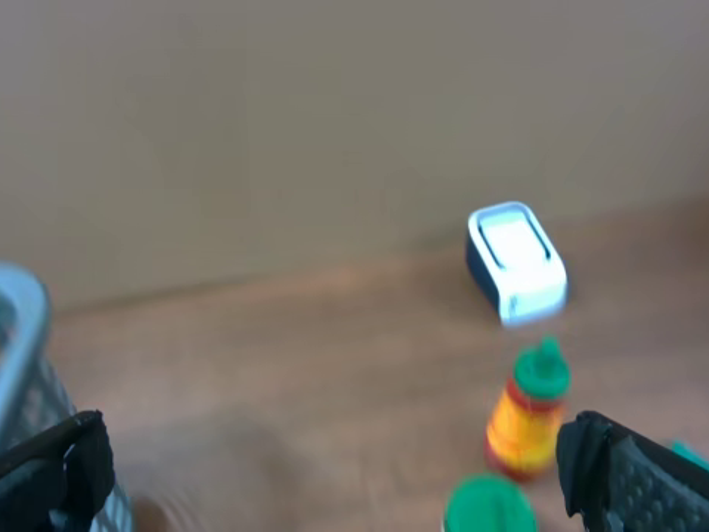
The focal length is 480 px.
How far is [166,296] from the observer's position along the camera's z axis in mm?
674

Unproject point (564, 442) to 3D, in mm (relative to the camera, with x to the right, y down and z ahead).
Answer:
(44, 37, 102)

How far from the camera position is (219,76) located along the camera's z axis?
0.49m

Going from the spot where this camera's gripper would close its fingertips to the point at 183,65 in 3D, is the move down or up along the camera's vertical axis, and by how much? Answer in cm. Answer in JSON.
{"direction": "up", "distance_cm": 23.7}

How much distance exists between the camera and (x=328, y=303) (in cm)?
64.2

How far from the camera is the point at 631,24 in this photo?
0.54 meters

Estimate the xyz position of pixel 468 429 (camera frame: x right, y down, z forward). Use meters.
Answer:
(0.118, 0.169, 0.498)

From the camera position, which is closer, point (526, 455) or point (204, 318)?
point (526, 455)

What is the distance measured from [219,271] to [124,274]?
0.12m

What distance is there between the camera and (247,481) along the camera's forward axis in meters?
0.47

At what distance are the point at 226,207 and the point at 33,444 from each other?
0.55m

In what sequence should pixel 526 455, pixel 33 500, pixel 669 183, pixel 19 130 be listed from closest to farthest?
1. pixel 33 500
2. pixel 526 455
3. pixel 19 130
4. pixel 669 183

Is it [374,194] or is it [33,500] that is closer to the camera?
[33,500]

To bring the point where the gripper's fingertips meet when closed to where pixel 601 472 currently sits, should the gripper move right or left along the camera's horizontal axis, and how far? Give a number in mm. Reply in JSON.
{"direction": "right", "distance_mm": 48}

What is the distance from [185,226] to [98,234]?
0.11 meters

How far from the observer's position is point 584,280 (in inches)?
25.16

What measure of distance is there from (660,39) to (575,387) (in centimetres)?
41.2

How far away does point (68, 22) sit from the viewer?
43.4cm

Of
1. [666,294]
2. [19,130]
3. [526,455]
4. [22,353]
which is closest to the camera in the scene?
[22,353]

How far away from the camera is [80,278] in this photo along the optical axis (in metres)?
0.63

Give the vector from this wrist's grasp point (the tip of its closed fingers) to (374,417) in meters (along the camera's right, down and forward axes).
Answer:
(0.024, 0.129, 0.421)

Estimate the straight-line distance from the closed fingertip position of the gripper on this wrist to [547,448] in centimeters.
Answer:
37.6

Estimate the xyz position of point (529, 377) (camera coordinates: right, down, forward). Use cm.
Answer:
(13.2, 8.4, 36.4)

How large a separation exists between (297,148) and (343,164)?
61 mm

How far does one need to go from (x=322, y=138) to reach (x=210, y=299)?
0.908ft

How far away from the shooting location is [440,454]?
1.577ft

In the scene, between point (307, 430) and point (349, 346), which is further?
point (349, 346)
